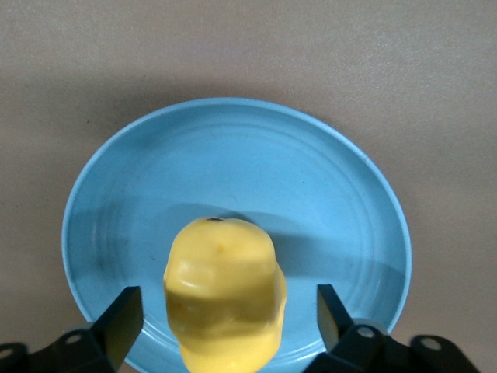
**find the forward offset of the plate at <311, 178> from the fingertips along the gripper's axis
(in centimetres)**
~1.2 centimeters

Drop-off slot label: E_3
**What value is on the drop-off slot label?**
E_3

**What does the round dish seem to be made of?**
It looks like it is made of plastic.

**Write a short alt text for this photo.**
A lumpy yellow object rests on a round blue plate between two black gripper fingers.

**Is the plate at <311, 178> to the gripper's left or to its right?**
right

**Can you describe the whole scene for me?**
A round blue plate sits on a plain greyish-brown surface, with a smooth, lumpy yellow object on it towards the bottom of the view. Two black gripper fingers reach in from the lower left and lower right. Shadows fall across the plate and the yellow object.

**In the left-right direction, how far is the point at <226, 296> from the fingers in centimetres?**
0.1 centimeters left

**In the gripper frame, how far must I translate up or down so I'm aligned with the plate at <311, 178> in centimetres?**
6.4 centimeters up

